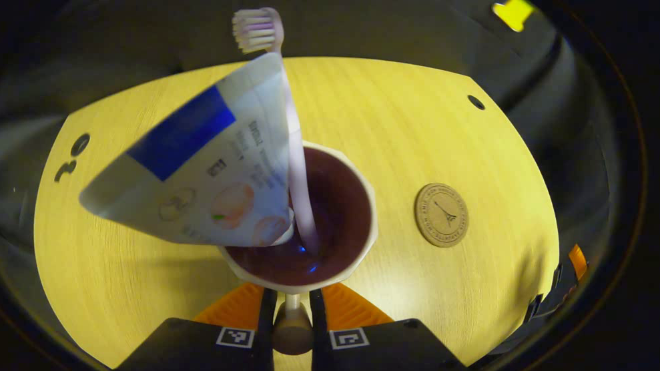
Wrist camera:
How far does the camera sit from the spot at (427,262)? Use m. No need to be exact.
The depth is 0.22m.
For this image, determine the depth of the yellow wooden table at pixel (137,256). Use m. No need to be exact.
About 0.15m.
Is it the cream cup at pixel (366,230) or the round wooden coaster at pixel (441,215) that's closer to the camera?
The cream cup is closer to the camera.
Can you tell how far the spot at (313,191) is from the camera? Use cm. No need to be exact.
Close to 14cm.
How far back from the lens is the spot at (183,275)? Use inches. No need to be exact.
About 6in from the camera.
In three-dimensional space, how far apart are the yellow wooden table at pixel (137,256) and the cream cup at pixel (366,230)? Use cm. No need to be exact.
Roughly 23cm.
